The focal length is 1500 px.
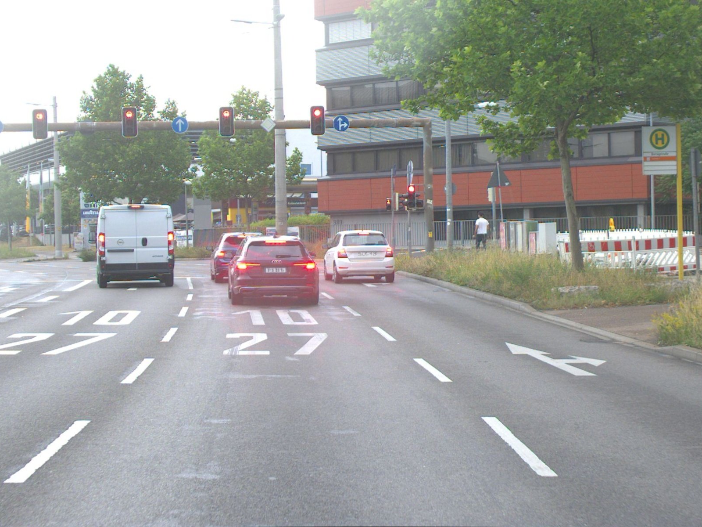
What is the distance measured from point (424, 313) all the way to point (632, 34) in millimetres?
6772

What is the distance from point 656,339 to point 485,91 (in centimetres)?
993

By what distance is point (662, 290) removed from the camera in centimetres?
2880

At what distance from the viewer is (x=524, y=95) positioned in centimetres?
2914

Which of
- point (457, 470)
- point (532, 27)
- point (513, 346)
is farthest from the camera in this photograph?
point (532, 27)

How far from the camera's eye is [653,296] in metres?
28.7

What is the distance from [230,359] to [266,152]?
5889 cm

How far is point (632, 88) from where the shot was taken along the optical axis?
29.1 m

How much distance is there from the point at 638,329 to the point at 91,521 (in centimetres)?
1608

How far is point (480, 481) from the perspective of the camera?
30.5 ft

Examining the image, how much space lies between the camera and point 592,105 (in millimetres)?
31016

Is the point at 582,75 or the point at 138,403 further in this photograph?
the point at 582,75

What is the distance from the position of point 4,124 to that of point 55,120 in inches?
70.3

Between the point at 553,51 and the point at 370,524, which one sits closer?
the point at 370,524

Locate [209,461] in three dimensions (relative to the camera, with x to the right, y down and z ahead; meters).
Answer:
(-0.95, 1.31, 10.06)

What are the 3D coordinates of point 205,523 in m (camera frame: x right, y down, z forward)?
(-0.77, 1.36, 7.92)

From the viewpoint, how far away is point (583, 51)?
29431mm

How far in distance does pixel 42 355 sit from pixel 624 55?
16100mm

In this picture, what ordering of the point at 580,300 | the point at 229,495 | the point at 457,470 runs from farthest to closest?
1. the point at 580,300
2. the point at 457,470
3. the point at 229,495

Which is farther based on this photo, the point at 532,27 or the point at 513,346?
the point at 532,27

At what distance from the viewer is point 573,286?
2946cm

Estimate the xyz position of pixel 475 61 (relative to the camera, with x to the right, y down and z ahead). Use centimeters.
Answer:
(242, -391, 2922)

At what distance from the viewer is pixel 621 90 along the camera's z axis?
100 ft
